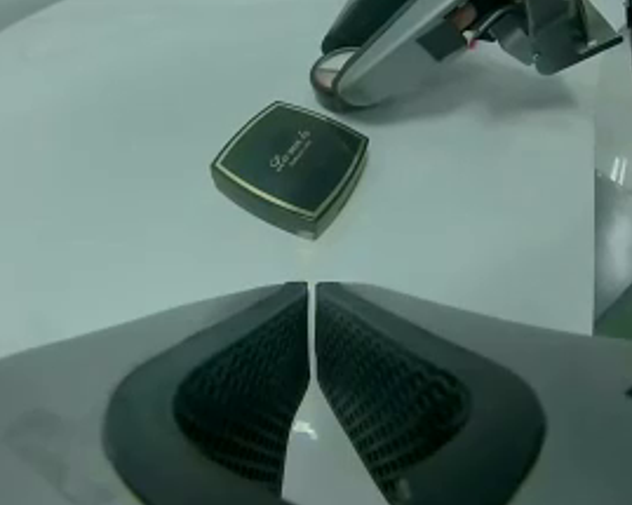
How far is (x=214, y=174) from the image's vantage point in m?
0.173

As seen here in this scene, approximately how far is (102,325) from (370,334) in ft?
0.402

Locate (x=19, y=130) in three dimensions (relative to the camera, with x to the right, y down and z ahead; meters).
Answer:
(-0.212, -0.069, 0.198)

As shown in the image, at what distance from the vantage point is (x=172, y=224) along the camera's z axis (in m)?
0.177

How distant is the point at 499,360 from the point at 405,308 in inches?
1.30

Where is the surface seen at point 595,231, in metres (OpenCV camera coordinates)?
(0.174, 0.000, 0.198)

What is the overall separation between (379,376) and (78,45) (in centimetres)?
35.1

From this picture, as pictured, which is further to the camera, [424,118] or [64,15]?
[64,15]

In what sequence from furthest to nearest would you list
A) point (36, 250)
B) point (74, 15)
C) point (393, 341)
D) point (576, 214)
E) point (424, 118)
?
point (74, 15) > point (424, 118) > point (576, 214) > point (36, 250) > point (393, 341)

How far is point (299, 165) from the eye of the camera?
6.85 inches

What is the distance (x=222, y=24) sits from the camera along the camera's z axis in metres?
0.271

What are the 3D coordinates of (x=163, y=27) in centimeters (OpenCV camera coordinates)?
(-14.8, -20.2, 26.7)

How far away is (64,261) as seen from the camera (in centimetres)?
16.2

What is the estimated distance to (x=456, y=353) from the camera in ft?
0.253

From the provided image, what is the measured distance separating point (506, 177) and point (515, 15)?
96mm

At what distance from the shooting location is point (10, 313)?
0.147 metres

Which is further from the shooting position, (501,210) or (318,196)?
(501,210)

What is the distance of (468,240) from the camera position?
0.180 m

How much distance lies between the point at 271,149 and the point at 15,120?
0.203 m

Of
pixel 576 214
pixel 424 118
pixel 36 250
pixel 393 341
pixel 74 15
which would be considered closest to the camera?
pixel 393 341

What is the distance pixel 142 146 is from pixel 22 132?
100 millimetres

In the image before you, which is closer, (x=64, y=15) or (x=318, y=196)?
(x=318, y=196)

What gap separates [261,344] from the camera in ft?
0.304
